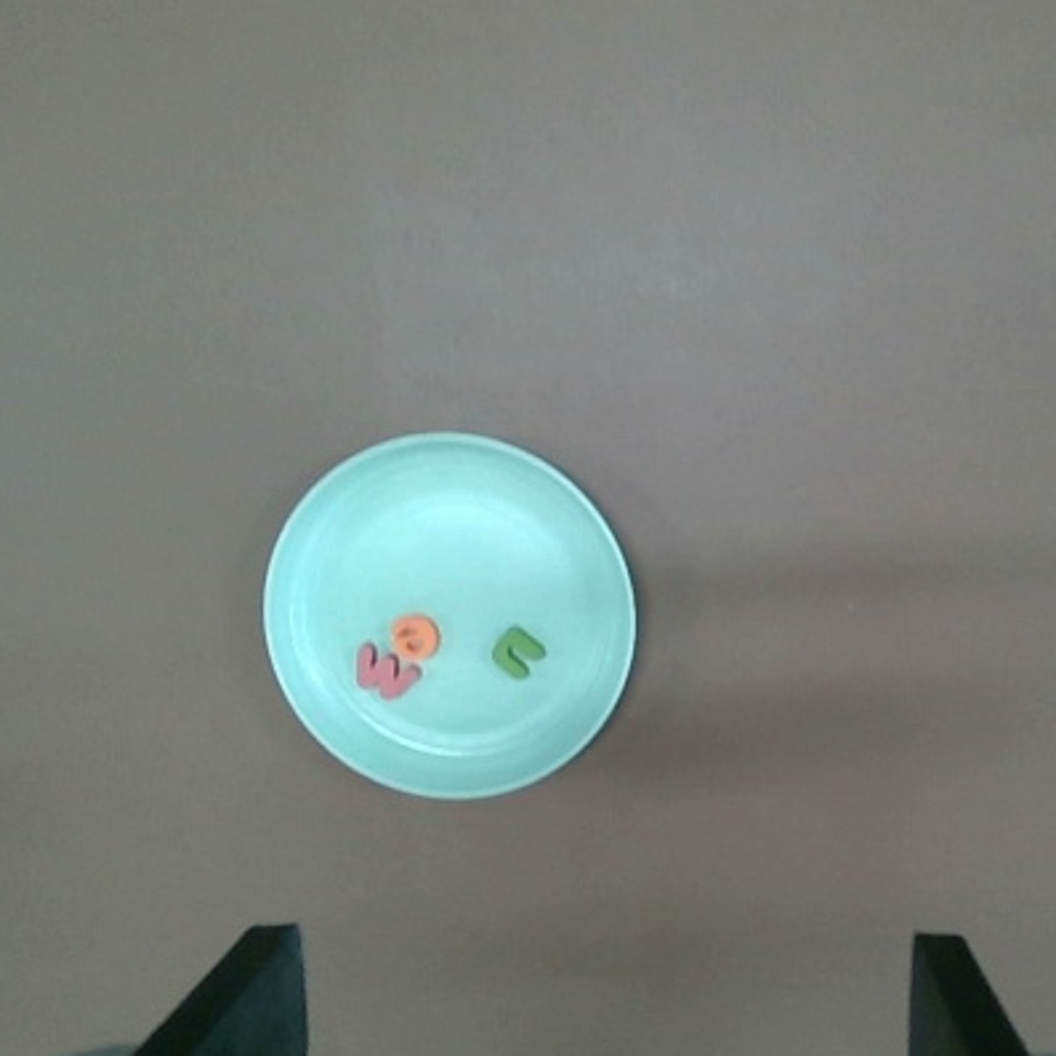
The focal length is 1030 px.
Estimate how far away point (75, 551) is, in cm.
57.0
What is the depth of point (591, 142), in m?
0.533
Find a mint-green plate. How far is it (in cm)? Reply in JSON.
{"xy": [461, 533], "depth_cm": 56.3}
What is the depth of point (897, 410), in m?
0.556
